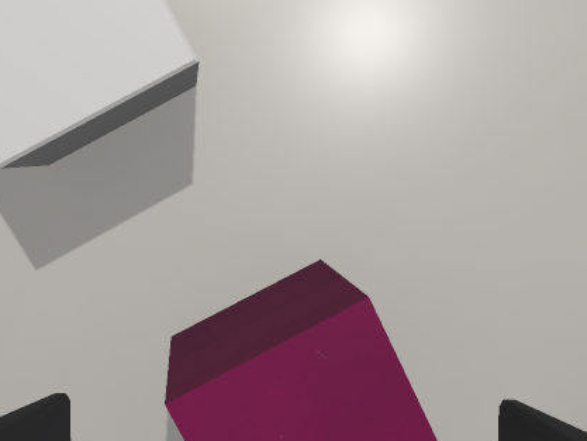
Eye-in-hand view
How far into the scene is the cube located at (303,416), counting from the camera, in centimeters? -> approximately 12.7 centimeters
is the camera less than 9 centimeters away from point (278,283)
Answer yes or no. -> no
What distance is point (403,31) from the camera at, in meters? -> approximately 0.170 meters
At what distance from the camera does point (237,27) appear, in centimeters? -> approximately 16.3 centimeters
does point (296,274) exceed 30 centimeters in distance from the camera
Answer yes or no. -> no
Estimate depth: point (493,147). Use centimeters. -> approximately 17.8 centimeters
